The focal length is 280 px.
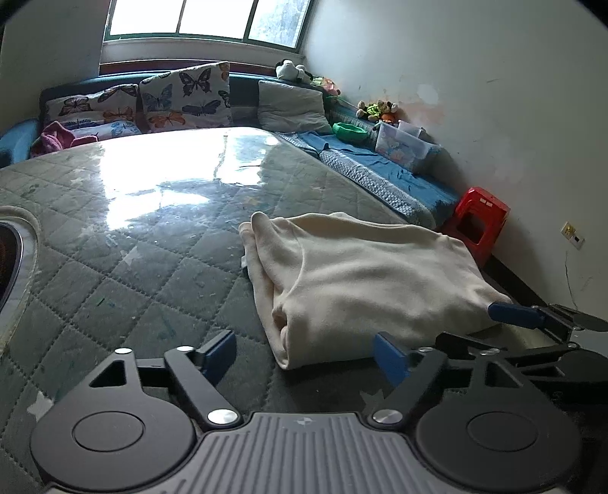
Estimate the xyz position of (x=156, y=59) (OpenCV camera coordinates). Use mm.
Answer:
(-1143, -1591, 1493)

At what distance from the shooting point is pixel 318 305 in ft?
0.65

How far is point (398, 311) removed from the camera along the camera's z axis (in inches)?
8.88

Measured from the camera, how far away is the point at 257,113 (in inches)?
73.73

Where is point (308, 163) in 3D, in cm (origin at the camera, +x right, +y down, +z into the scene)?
(0.7, -19.1, 50.0)

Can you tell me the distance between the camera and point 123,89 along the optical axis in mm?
1160

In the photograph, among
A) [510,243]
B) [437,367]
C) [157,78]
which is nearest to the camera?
[437,367]

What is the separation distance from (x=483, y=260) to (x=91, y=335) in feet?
6.21

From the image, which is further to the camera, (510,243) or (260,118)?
(260,118)

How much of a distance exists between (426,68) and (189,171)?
7.028ft

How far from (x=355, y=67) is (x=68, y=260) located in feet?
8.80

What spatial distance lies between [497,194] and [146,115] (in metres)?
2.33

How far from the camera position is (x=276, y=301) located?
0.20 meters

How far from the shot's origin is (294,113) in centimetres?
193.7

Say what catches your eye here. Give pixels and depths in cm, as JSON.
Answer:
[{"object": "garment", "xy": [365, 281], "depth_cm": 24.1}, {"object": "quilted table", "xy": [133, 247], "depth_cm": 23.2}]

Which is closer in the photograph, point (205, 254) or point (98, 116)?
point (205, 254)

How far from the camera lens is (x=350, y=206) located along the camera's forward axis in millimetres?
398

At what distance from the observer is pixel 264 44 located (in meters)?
2.21
